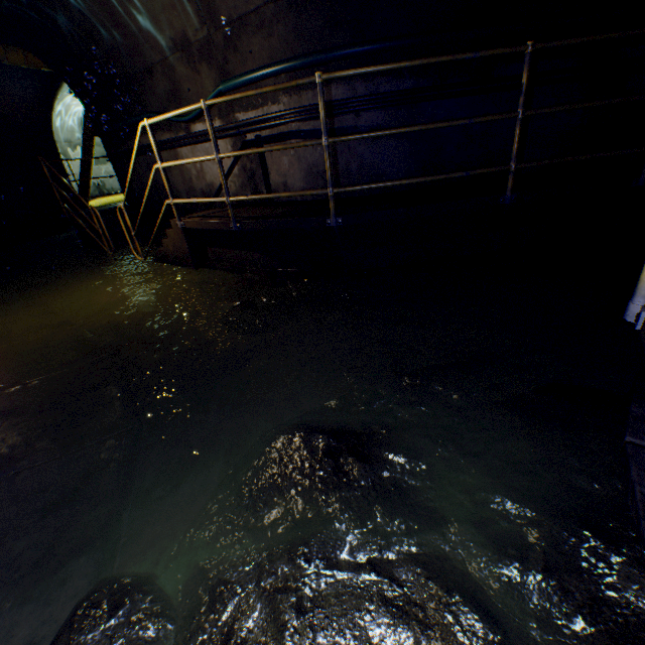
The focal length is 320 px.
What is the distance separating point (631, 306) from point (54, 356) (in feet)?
14.3

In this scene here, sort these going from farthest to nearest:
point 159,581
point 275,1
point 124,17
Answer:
point 124,17
point 275,1
point 159,581

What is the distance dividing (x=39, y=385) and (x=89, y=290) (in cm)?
344

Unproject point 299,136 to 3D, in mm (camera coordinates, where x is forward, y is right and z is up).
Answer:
(4496, -316, 2592)

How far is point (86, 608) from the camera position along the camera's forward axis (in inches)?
47.3

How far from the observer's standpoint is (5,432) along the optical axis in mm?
2176

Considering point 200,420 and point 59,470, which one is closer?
point 59,470

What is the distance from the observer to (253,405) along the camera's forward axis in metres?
2.44

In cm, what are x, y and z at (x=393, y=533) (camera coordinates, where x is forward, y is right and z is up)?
(140, 31, -91)

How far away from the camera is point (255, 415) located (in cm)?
234

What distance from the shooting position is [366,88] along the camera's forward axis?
4.00m

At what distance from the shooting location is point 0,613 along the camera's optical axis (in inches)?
51.4

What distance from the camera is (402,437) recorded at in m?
1.81

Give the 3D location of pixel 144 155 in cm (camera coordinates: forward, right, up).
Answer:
(702, -387, 363)

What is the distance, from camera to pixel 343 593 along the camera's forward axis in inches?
42.0

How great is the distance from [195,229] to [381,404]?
3779 mm

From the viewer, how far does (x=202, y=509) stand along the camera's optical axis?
5.61 ft

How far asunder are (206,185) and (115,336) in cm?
368

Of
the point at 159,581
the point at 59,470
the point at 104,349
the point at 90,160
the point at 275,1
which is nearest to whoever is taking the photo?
the point at 159,581

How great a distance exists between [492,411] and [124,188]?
381 inches

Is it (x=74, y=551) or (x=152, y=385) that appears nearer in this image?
(x=74, y=551)

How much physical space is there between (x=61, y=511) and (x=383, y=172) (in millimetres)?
4685

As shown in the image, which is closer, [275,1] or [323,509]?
[323,509]
